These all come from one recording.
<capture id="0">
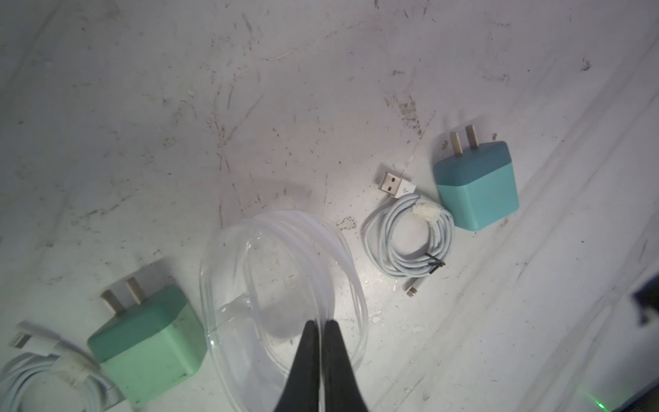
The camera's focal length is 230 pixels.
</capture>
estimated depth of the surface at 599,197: 19.9 cm.
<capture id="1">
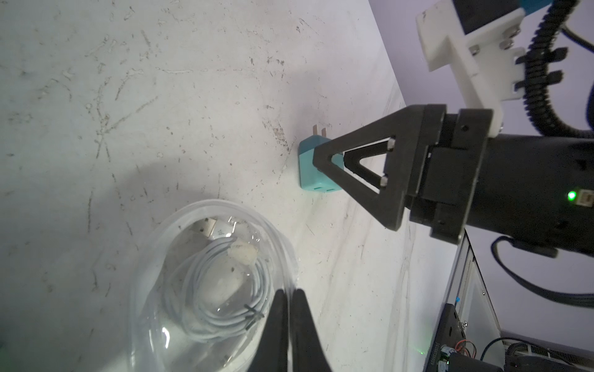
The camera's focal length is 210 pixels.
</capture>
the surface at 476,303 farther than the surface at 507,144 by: 33.5 cm.
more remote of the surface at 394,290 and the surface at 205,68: The surface at 394,290.
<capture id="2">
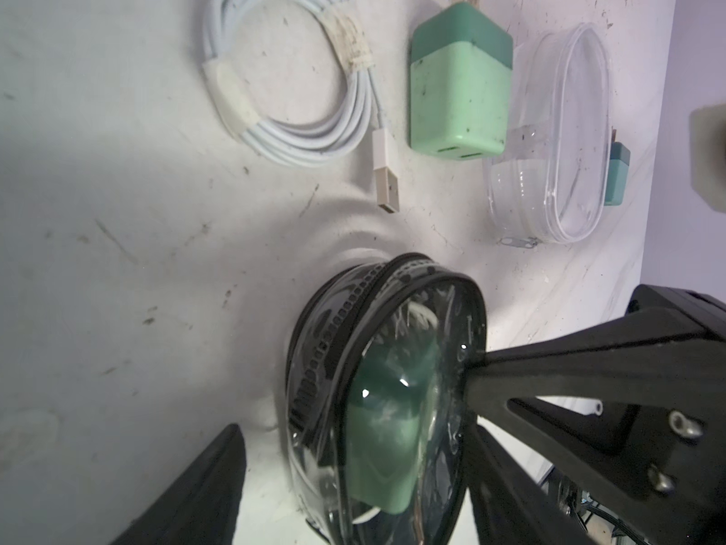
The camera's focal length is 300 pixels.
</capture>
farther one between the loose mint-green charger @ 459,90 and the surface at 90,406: The loose mint-green charger @ 459,90.
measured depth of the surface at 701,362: 9.6 cm.
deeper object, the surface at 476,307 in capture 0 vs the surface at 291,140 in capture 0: The surface at 476,307 in capture 0.
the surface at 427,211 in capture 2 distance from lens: 14.8 cm.
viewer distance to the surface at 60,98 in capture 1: 11.1 cm.
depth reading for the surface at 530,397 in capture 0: 20.7 cm.
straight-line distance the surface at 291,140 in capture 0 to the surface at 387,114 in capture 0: 6.9 cm.
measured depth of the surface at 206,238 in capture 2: 8.7 cm.
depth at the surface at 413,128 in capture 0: 16.5 cm.
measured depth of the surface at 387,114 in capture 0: 16.1 cm.
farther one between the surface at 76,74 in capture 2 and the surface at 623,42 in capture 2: The surface at 623,42 in capture 2.
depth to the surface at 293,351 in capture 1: 6.9 cm.
